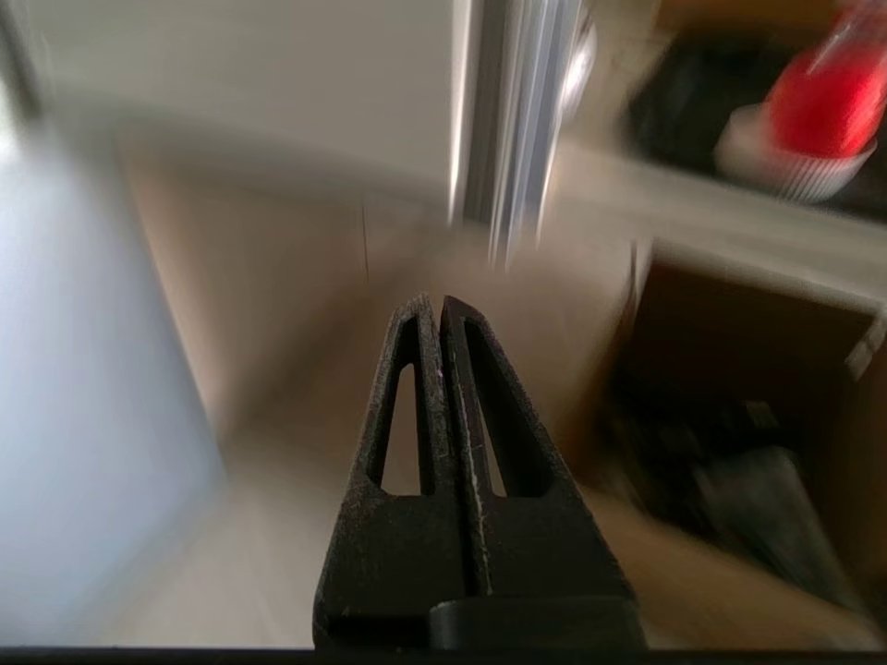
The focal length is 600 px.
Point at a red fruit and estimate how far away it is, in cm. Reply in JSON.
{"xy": [830, 93], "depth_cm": 43.1}
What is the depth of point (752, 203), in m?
0.468
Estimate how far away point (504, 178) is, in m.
0.442
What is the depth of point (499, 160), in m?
0.428
